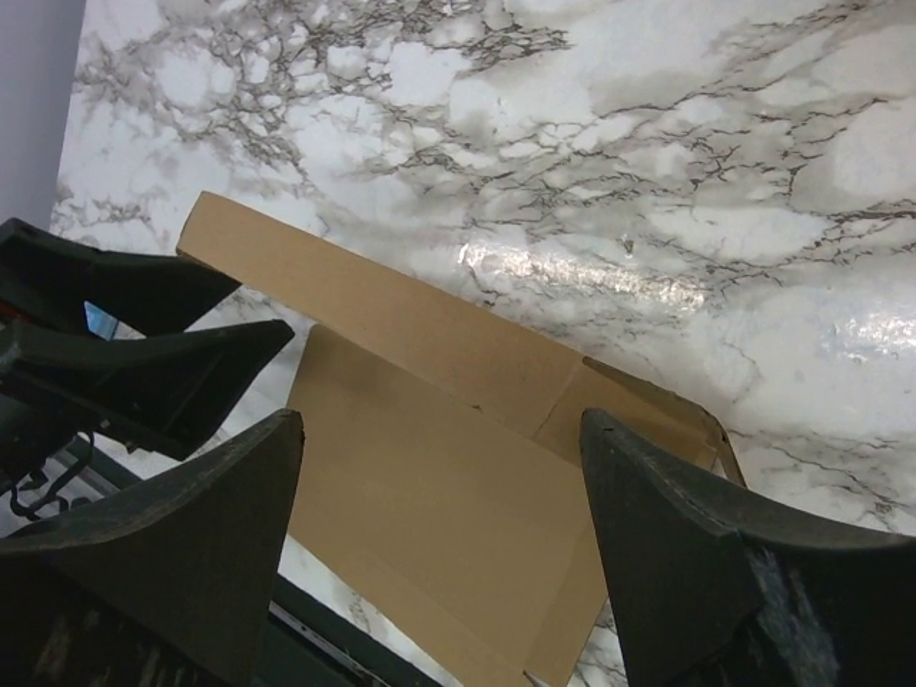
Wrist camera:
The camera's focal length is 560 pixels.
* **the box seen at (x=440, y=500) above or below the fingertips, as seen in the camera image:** below
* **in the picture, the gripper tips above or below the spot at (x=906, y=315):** below
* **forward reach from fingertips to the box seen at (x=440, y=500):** 0.065 metres
